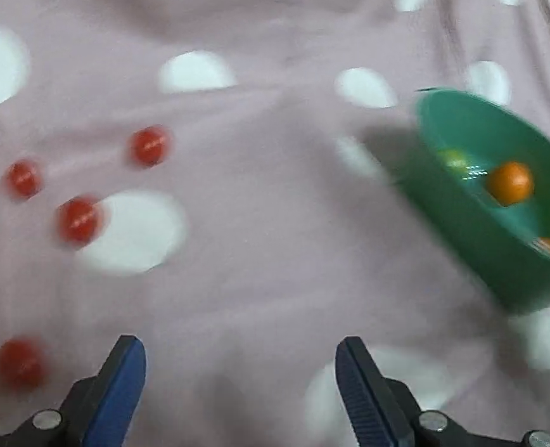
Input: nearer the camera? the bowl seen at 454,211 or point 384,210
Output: The bowl seen at 454,211 is closest.
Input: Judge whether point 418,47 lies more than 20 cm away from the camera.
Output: Yes
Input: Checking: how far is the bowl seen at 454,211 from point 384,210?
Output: It's about 4.9 cm.
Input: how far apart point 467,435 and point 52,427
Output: roughly 9.0 cm
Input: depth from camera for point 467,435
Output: Maybe 6.7 cm.
